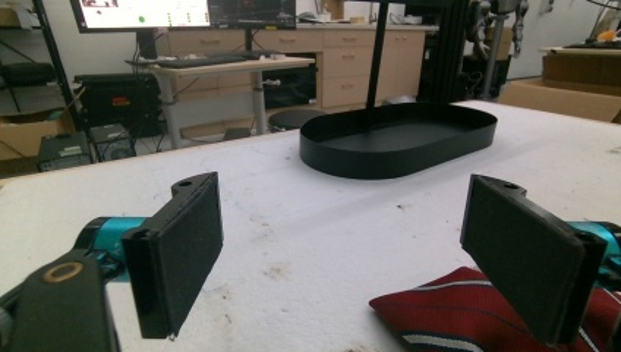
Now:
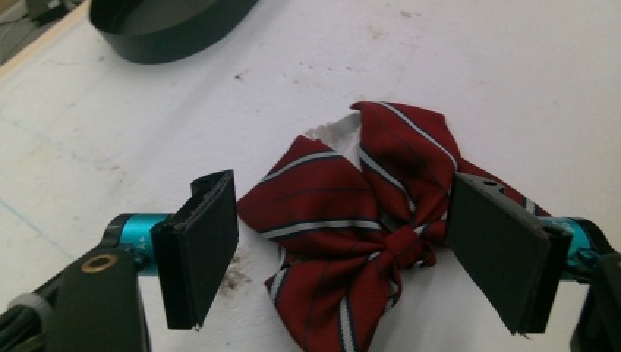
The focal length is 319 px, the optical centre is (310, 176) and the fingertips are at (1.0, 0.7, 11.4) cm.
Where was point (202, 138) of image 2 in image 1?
[352, 235]
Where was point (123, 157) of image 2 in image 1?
[276, 220]
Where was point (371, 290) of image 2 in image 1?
out of view
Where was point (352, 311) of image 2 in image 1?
out of view
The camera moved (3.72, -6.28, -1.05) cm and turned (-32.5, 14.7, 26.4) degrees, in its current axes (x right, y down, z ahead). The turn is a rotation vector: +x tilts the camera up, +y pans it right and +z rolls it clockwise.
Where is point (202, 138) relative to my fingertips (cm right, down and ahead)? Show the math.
Match in image 1: (352, 235)
Lens distortion: small
Corrected for the turn = (352, 235) rotated by (32.5, -14.7, -26.4) degrees = (249, 46)
Parallax in y = 46 - 138 = -92 px
Pixels from centre = 46 - 176 = -130 px
Depth = (focal length · move down - pixels from centre · move ahead) / parallax = (319 · (-6.28) - (-130) · (-1.05)) / (-92) = (-2003.32 - 136.5) / (-92) = -2139.82 / (-92) = 23.3 cm
Right of the camera = (x - centre x) · depth / focal length = (202 - 310) · 23.3 / 319 = -7.9 cm
Down from the camera = (y - centre y) · depth / focal length = (138 - 176) · 23.3 / 319 = -2.8 cm
Offset = (right, down, depth) - fingertips = (-7.9, -2.8, 23.3) - (1.0, 0.7, 11.4) = (-8.9, -3.5, 11.9) cm
Between the fingers? no
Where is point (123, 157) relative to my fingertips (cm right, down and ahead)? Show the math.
Match in image 1: (276, 220)
Lens distortion: small
Corrected for the turn = (276, 220) rotated by (32.5, -14.7, -26.4) degrees = (165, 67)
Parallax in y = 67 - 157 = -90 px
Pixels from centre = 67 - 176 = -109 px
Depth = (focal length · move down - pixels from centre · move ahead) / parallax = (319 · (-6.28) - (-109) · (-1.05)) / (-90) = (-2003.32 - 114.45) / (-90) = -2117.77 / (-90) = 23.5 cm
Right of the camera = (x - centre x) · depth / focal length = (123 - 310) · 23.5 / 319 = -13.8 cm
Down from the camera = (y - centre y) · depth / focal length = (157 - 176) · 23.5 / 319 = -1.4 cm
Offset = (right, down, depth) - fingertips = (-13.8, -1.4, 23.5) - (1.0, 0.7, 11.4) = (-14.8, -2.1, 12.1) cm
Between the fingers? no
